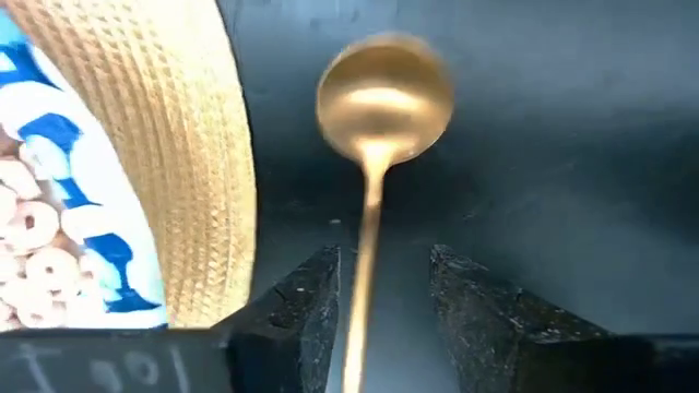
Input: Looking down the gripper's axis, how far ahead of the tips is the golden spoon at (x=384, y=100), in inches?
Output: 0.8 inches.
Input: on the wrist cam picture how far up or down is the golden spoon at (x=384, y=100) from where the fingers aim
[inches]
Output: 1.8 inches up.
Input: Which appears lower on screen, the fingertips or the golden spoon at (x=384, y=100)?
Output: The fingertips.
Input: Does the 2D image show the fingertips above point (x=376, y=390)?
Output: Yes.
